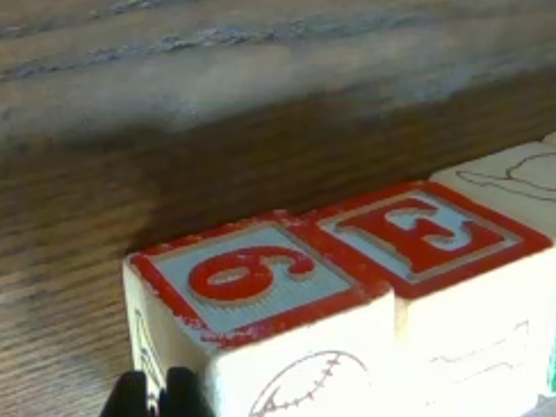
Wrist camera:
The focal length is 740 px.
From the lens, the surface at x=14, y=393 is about 0.112 m away.
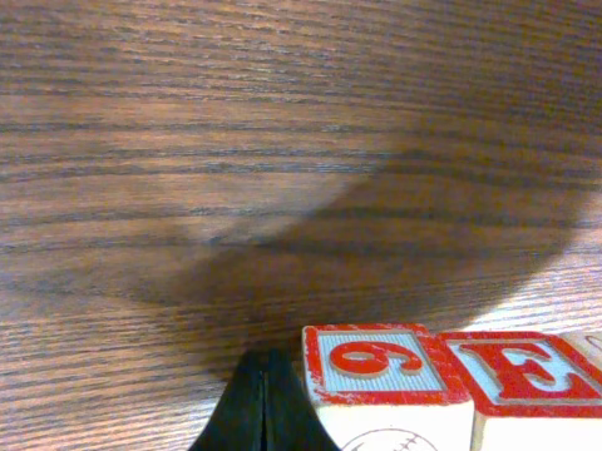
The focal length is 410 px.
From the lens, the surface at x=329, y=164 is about 0.094 m away.
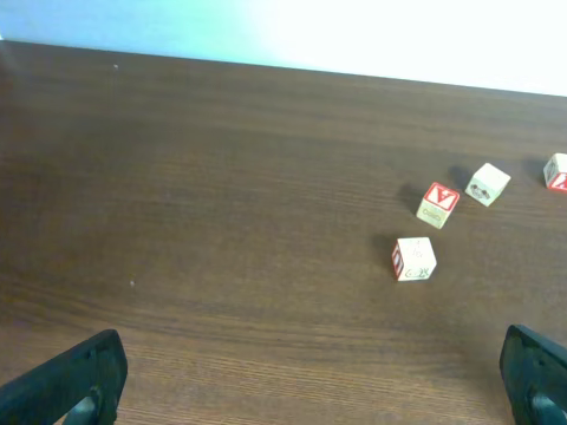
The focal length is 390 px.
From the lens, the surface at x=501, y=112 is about 0.515 m away.
